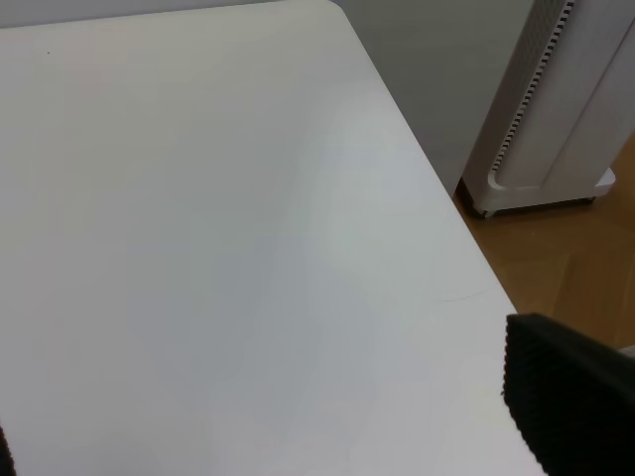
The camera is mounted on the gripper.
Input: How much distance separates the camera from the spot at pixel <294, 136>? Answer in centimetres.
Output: 49.1 centimetres
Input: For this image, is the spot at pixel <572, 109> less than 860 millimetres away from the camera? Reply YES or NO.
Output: NO
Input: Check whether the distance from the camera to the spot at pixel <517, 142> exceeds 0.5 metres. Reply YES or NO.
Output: YES
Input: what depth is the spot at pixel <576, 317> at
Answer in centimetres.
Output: 131.6 centimetres
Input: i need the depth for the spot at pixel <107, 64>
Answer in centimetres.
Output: 53.3 centimetres
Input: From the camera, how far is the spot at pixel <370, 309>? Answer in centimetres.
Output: 39.2 centimetres
